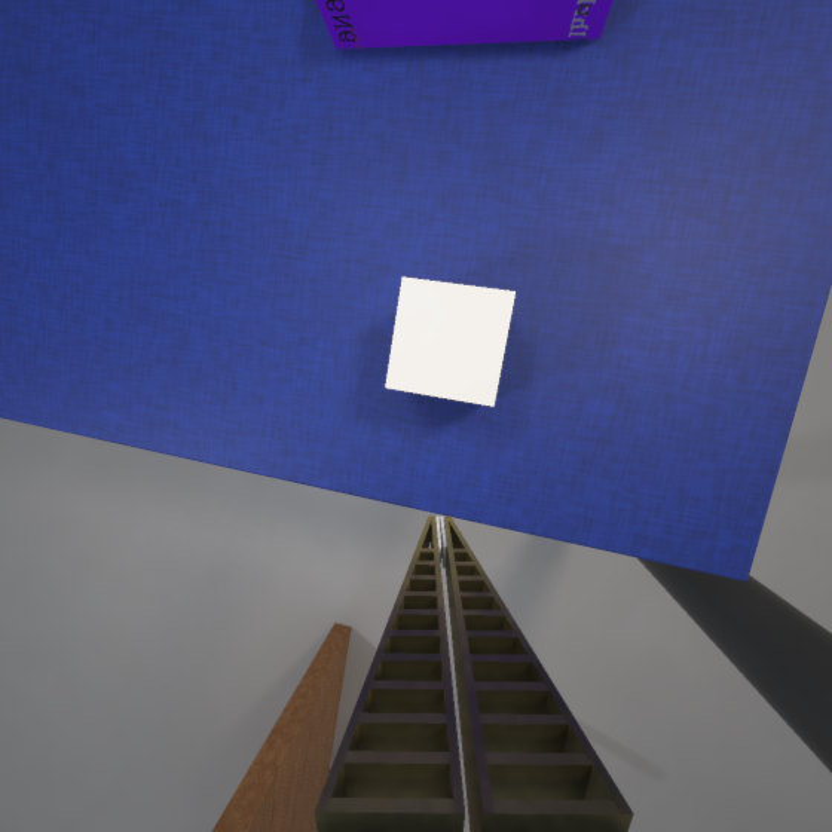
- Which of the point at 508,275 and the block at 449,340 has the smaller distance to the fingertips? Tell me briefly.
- Should be the block at 449,340.
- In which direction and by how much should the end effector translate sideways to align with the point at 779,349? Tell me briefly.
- About 21 centimetres to the right, I think.
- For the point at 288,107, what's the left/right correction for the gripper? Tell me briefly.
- 10 centimetres to the left, approximately.
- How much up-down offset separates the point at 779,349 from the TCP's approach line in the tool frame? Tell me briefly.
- Go 5 centimetres up.
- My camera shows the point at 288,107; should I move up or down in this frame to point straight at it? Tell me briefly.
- Up, in the camera frame.
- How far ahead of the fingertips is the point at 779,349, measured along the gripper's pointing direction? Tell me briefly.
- 10 centimetres in the pointing direction.
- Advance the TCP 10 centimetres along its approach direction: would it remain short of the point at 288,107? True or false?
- true
